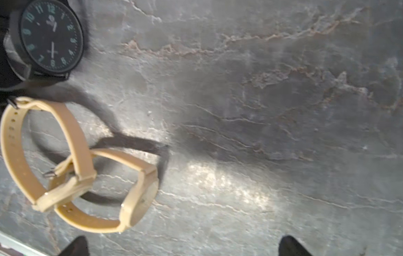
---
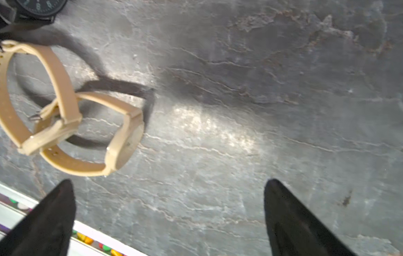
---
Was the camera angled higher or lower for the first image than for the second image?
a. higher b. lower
a. higher
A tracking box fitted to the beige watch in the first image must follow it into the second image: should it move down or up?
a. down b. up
b. up
